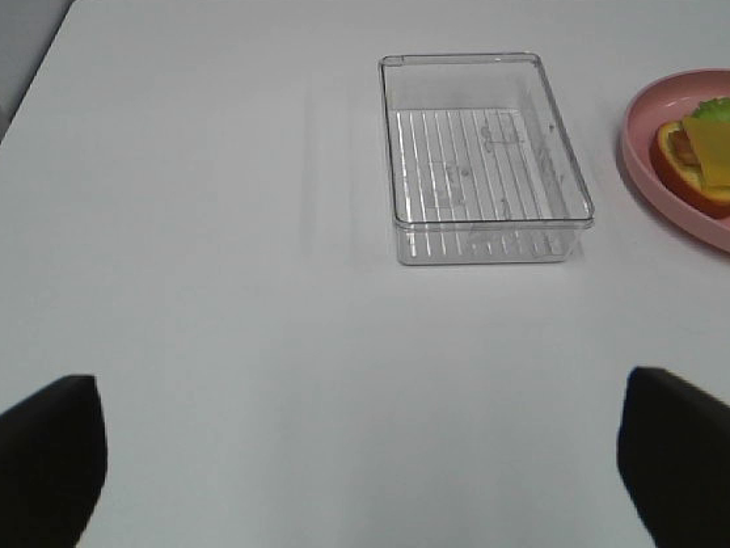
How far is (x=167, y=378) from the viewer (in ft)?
1.316

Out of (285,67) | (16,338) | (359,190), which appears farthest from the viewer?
(285,67)

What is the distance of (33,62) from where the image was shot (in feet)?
1.949

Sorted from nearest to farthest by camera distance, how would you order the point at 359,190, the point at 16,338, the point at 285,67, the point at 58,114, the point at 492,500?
1. the point at 492,500
2. the point at 16,338
3. the point at 359,190
4. the point at 58,114
5. the point at 285,67

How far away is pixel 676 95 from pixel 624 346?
10.34 inches

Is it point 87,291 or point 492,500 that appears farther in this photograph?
point 87,291

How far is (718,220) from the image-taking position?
0.478 metres

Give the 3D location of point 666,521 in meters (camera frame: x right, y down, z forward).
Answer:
(0.049, 0.040, 0.109)

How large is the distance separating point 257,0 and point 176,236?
32.7cm

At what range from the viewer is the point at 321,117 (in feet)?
1.824

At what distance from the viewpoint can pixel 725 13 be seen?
0.664m

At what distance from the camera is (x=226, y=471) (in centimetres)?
36.7

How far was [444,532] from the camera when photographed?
1.144ft

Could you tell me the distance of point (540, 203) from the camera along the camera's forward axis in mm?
497

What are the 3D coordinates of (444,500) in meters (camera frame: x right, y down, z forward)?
(0.043, 0.122, 0.359)

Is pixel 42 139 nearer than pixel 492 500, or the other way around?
pixel 492 500

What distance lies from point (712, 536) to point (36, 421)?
10.1 centimetres

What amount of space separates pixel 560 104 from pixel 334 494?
0.394 meters

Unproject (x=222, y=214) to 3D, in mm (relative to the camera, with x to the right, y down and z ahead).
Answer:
(-108, -45, 485)

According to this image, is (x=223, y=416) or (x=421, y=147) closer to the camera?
(x=223, y=416)

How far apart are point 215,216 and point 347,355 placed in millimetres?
155

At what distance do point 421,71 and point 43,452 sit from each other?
0.489 meters

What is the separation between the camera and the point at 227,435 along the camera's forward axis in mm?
380
